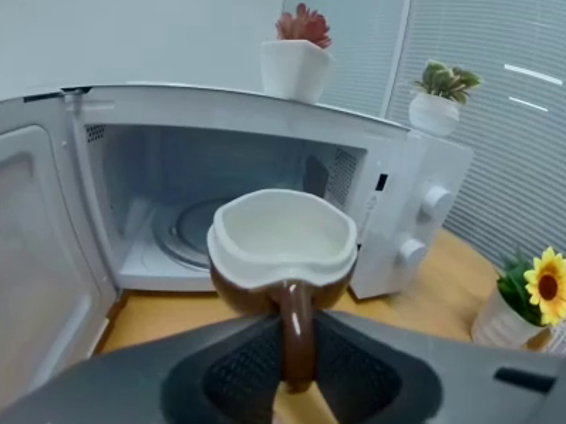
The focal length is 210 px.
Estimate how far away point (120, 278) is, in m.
0.213
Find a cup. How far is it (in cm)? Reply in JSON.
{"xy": [282, 249], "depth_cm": 15.6}
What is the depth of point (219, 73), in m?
1.519
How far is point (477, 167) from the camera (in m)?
0.658
